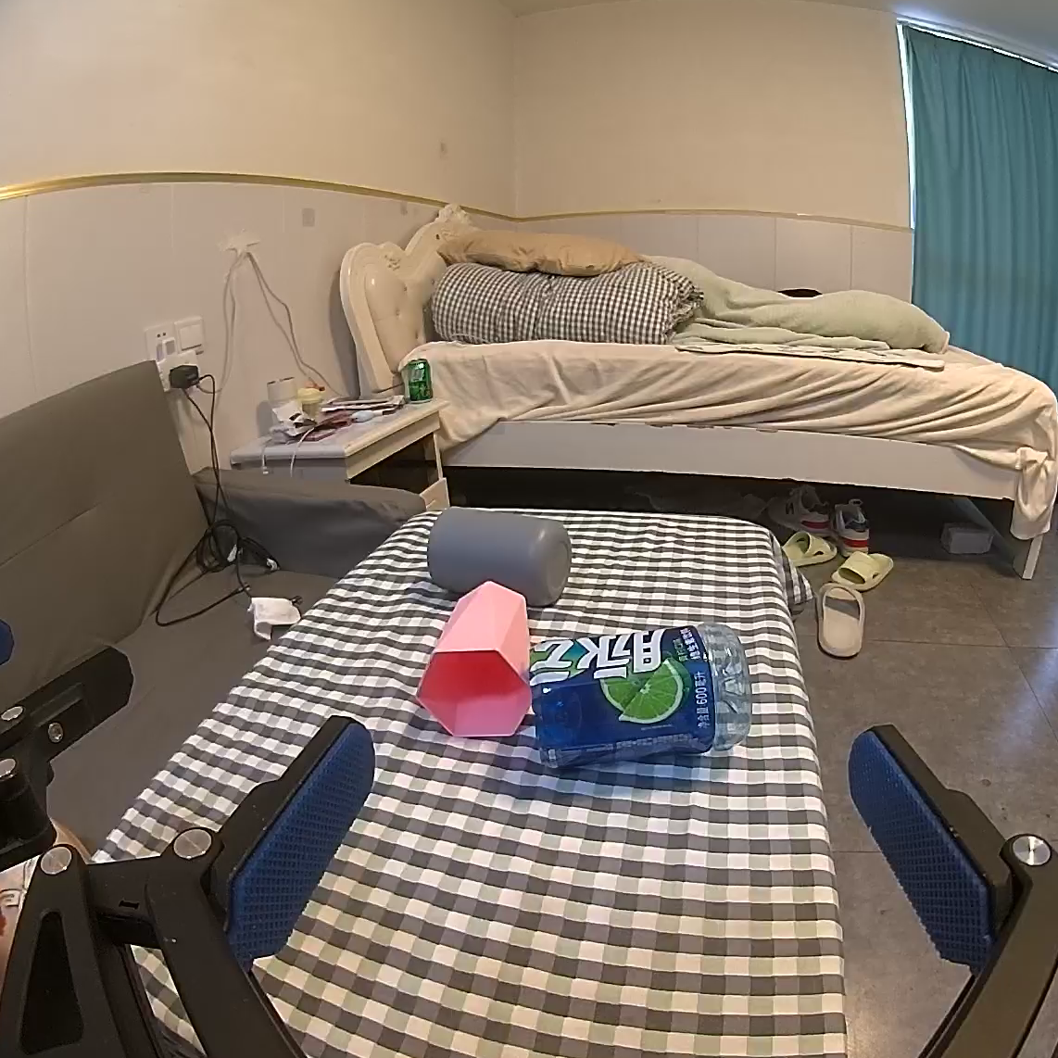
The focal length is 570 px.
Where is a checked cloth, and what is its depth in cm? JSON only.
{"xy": [520, 950], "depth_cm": 19.9}
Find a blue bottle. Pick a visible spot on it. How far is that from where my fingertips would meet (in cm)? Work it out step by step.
Where the fingertips would meet: at (617, 715), depth ≈ 12.9 cm
Blue bottle: at (669, 690), depth ≈ 27.4 cm
Ahead = object depth - fingertip depth = 27.4 - 12.9 = 14.5 cm
Right of the fingertips ≈ 2.7 cm
Down from the fingertips ≈ 2.9 cm
Distance = √(ahead² + right² + down²) = √(14.5² + 2.7² + 2.9²) = 15.0 cm
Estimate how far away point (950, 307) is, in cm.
249.8
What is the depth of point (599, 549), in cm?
54.9
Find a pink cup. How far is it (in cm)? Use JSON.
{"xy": [473, 686], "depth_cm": 30.9}
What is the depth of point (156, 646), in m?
0.717
